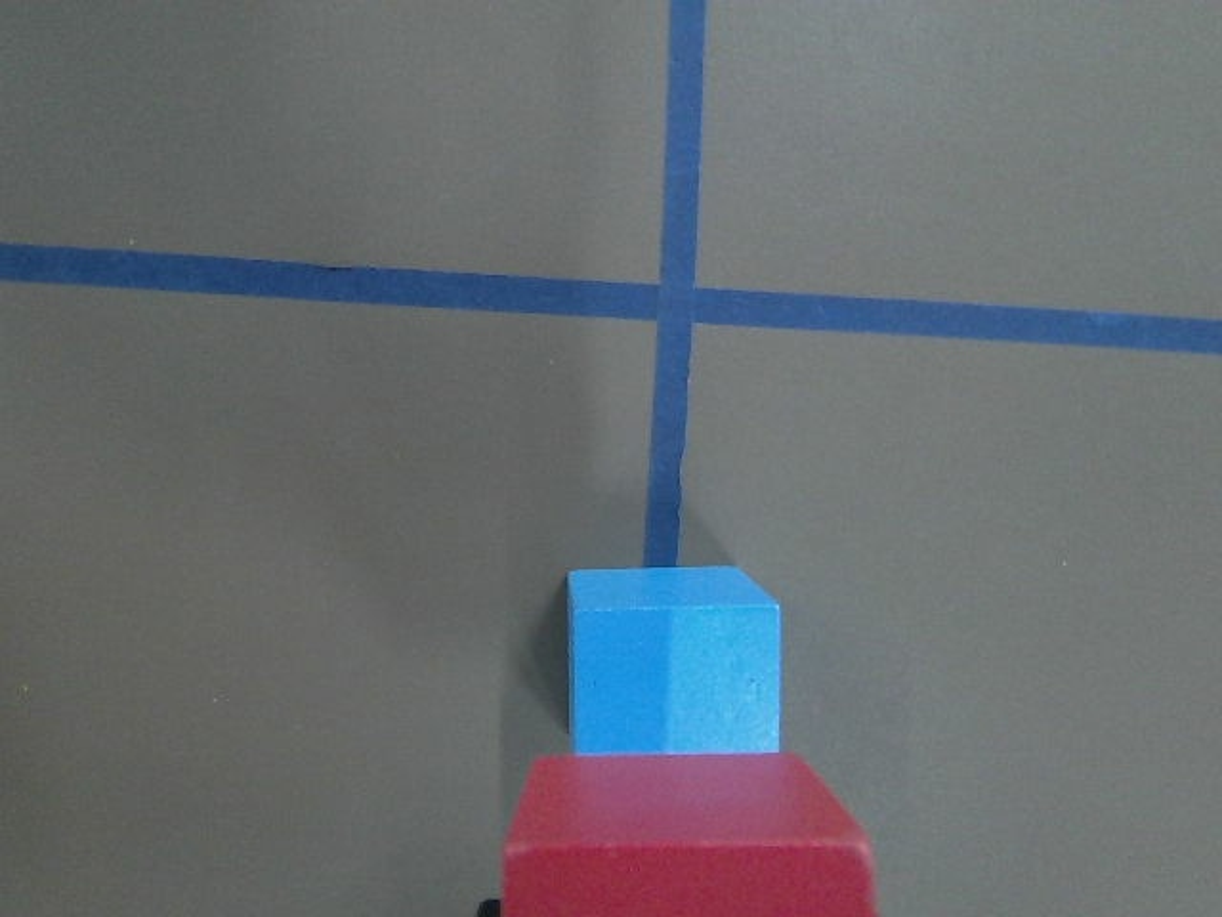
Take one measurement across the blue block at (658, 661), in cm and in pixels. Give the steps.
Real size ≈ 4.8 cm
Endpoints: (571, 661), (779, 661)
Size in the image = 779 − 571 = 208 px
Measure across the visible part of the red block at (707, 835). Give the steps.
Real size ≈ 5.1 cm
Endpoints: (508, 835), (865, 835)
Size in the image = 865 − 508 = 357 px
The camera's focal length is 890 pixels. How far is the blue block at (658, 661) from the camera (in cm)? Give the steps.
Depth = focal length × real size / size in the image = 890 × 4.8 / 208 = 20.5 cm
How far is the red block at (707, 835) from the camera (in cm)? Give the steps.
Depth = focal length × real size / size in the image = 890 × 5.1 / 357 = 12.7 cm
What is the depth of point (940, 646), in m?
0.259
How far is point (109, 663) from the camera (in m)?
0.244
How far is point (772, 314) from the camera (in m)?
0.247
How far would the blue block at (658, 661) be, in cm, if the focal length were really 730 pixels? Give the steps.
Depth = focal length × real size / size in the image = 730 × 4.8 / 208 = 16.8 cm
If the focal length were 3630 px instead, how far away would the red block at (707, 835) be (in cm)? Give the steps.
Depth = focal length × real size / size in the image = 3630 × 5.1 / 357 = 51.9 cm
